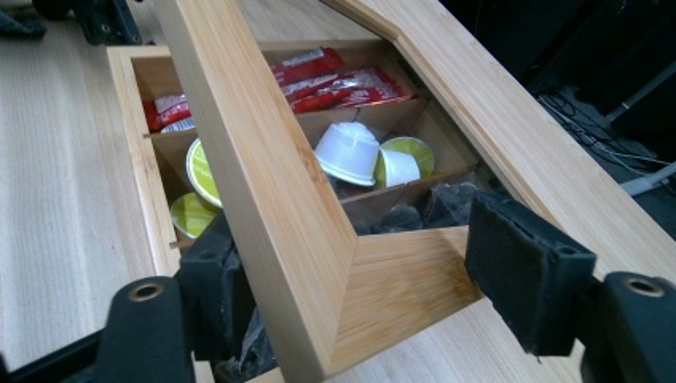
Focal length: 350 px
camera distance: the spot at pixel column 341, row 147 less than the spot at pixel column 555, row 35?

Yes.

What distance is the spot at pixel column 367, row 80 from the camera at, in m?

0.302 m.

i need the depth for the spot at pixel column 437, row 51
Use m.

0.477 m.

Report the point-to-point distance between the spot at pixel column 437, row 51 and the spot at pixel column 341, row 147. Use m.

0.325 m.

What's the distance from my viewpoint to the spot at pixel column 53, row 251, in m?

0.213 m.

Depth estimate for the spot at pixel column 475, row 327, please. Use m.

0.261 m.

